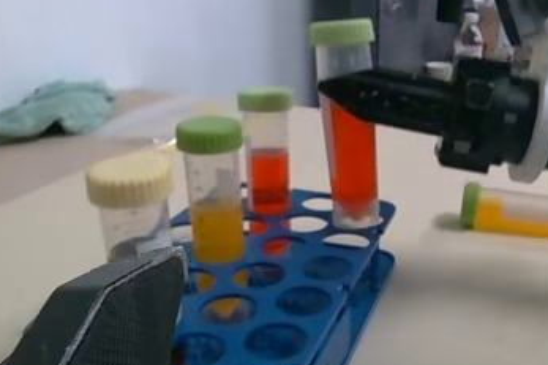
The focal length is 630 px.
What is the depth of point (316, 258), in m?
0.341
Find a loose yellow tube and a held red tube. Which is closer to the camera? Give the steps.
Loose yellow tube: pixel (532, 212), depth ≈ 46.9 cm
Held red tube: pixel (351, 125), depth ≈ 35.5 cm
Compare the depths: 35.5 < 46.9
Answer: held red tube
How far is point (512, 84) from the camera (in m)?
0.328
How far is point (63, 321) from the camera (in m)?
0.070
